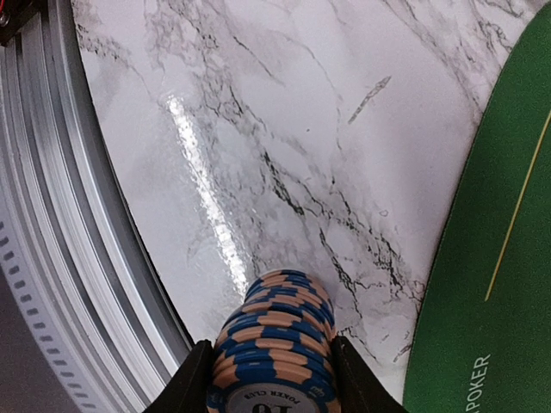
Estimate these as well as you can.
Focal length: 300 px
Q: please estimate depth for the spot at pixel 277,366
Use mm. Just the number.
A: 70
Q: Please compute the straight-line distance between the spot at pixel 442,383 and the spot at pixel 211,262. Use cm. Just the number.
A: 14.4
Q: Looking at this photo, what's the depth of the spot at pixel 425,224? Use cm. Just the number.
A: 11.9
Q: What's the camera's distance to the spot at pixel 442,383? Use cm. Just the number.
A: 12.6
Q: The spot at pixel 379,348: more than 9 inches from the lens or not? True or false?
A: False.
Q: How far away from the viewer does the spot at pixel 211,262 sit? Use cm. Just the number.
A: 13.2
